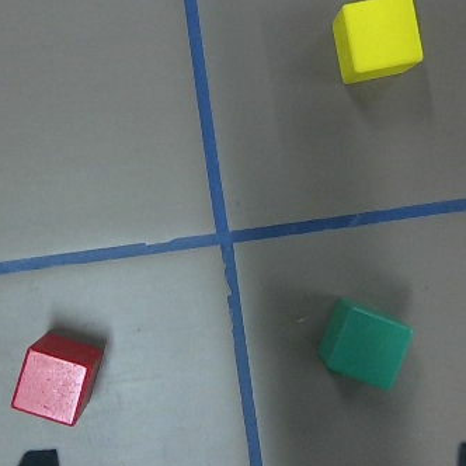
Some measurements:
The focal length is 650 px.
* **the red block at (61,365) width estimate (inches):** 2.1
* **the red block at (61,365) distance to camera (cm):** 47.5
